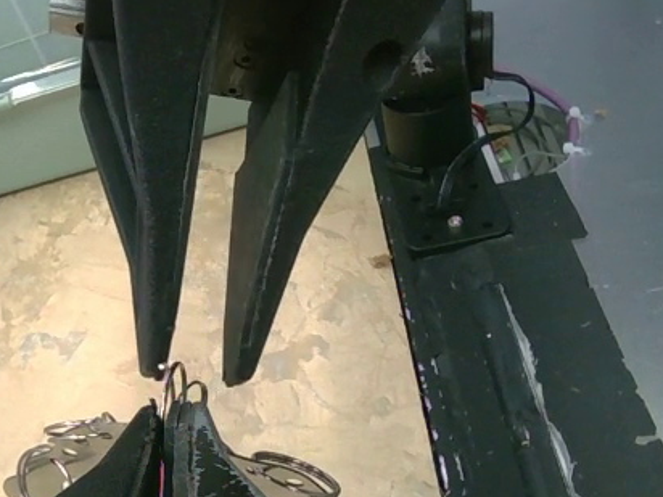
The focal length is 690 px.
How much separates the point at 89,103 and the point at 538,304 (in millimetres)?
344

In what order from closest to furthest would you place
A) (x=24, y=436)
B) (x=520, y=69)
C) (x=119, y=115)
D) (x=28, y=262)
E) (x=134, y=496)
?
(x=134, y=496) → (x=119, y=115) → (x=24, y=436) → (x=28, y=262) → (x=520, y=69)

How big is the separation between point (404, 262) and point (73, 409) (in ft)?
0.836

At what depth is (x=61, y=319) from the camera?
520 mm

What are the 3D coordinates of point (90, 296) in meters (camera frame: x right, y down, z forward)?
(-0.193, 0.038, 0.532)

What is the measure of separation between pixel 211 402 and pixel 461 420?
0.157m

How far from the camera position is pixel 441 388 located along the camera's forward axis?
0.425 m

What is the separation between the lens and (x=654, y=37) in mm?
612

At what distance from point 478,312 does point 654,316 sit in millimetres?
96

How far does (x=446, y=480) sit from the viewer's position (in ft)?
1.266

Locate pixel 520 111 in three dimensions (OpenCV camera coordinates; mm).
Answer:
(143, -105, 580)

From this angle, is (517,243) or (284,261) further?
(517,243)

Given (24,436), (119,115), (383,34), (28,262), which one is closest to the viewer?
(383,34)

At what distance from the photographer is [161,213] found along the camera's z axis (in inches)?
5.36

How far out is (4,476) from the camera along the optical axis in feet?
1.409

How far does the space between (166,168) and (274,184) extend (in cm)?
2.3

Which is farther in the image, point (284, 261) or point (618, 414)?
point (618, 414)

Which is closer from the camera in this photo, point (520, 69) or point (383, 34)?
point (383, 34)

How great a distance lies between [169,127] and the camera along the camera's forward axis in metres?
0.129

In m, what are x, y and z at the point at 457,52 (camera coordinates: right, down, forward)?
(0.074, -0.118, 0.448)

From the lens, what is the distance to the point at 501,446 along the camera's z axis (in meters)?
0.393

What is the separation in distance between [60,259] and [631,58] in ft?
1.606

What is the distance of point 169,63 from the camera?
0.123 m
